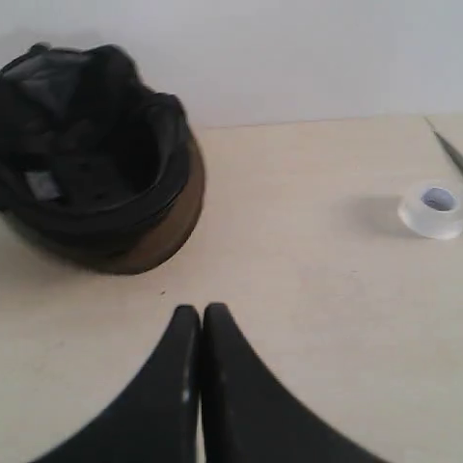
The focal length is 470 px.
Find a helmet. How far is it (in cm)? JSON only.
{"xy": [80, 159], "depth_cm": 59.7}
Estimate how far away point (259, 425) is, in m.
0.068
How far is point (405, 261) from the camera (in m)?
0.530
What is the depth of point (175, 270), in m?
0.531
